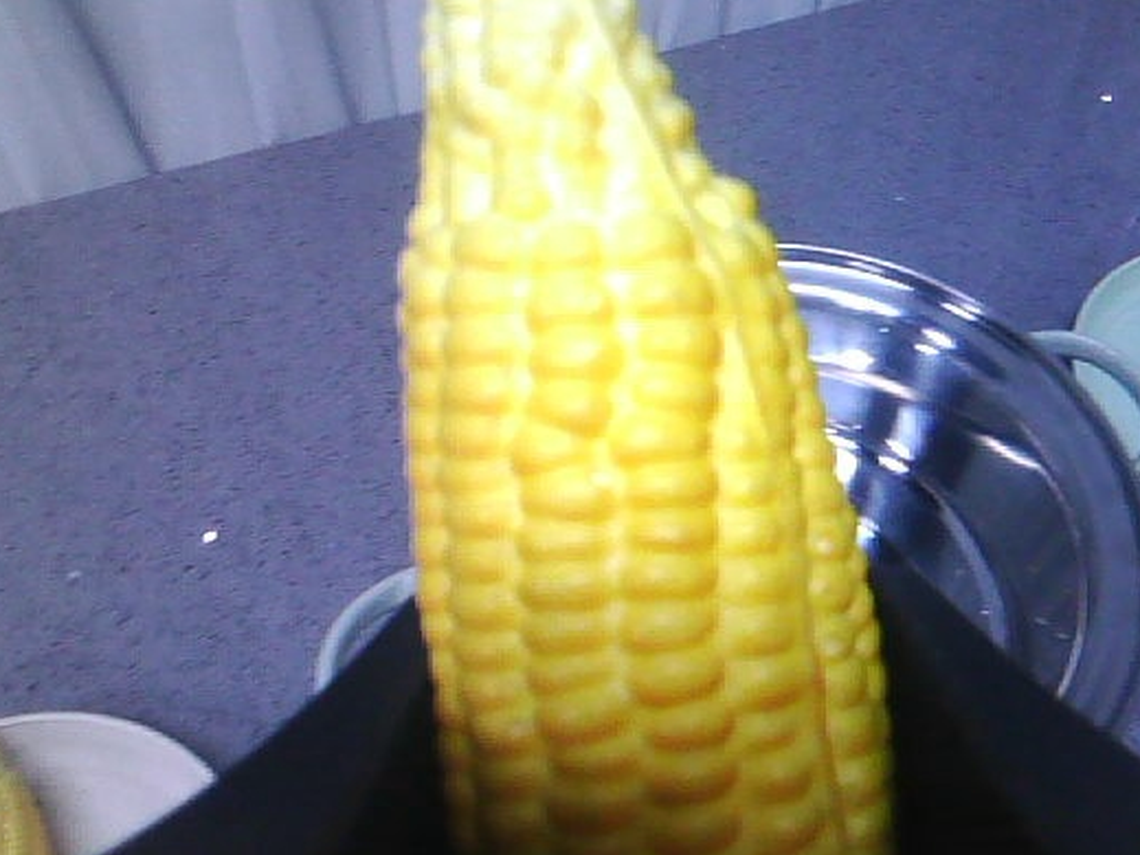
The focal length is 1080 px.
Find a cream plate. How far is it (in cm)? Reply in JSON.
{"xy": [106, 776], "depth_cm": 40.0}
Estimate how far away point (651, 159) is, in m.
0.09
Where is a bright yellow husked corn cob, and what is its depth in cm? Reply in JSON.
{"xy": [649, 612], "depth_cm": 8.2}
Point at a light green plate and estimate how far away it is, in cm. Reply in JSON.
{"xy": [1136, 311], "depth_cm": 57.5}
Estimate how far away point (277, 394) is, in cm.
54.7
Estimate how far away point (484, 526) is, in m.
0.09
